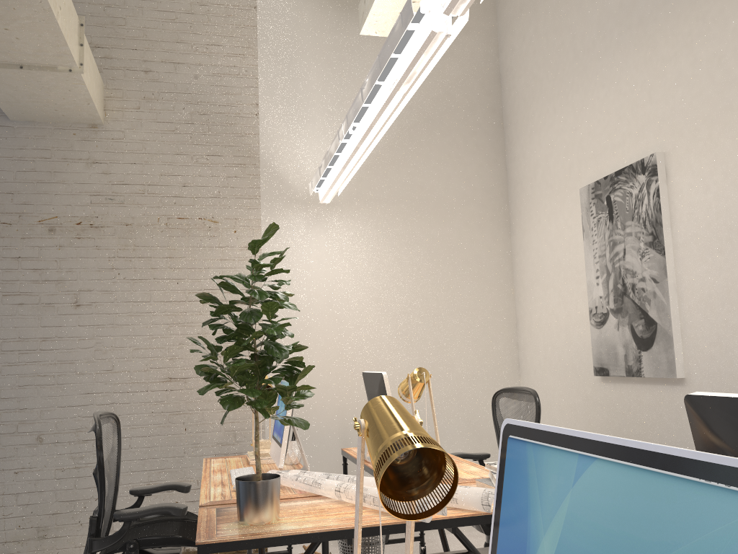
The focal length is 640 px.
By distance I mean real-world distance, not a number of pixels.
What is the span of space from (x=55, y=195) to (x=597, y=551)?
14.7ft

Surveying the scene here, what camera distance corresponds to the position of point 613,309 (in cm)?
374

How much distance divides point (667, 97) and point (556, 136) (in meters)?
1.12

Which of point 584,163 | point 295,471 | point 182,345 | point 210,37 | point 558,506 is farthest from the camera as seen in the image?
point 210,37

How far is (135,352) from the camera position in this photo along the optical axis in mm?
4346

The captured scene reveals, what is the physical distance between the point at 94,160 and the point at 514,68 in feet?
10.6

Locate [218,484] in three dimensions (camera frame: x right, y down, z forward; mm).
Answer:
(-703, 924, 2992)

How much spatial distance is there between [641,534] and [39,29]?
11.7ft

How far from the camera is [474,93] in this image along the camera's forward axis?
520 cm

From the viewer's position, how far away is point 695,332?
10.4 ft

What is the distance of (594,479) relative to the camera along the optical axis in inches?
25.8

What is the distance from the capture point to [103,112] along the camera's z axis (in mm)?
4463

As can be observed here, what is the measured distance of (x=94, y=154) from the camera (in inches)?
175

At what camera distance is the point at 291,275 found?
4.66 m

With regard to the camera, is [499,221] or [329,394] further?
[499,221]

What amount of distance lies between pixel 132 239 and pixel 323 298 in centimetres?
139

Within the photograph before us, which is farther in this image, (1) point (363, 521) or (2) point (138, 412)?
(2) point (138, 412)

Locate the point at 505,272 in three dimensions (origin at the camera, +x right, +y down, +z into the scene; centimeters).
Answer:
(108, -12, 507)

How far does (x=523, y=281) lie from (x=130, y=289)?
288 centimetres

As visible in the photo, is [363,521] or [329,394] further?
[329,394]

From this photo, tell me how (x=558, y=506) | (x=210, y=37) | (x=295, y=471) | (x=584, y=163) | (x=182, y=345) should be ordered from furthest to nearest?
(x=210, y=37) → (x=182, y=345) → (x=584, y=163) → (x=295, y=471) → (x=558, y=506)

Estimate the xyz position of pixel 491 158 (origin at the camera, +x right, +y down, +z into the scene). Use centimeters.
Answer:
(99, -104, 516)

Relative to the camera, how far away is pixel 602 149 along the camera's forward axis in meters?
3.92
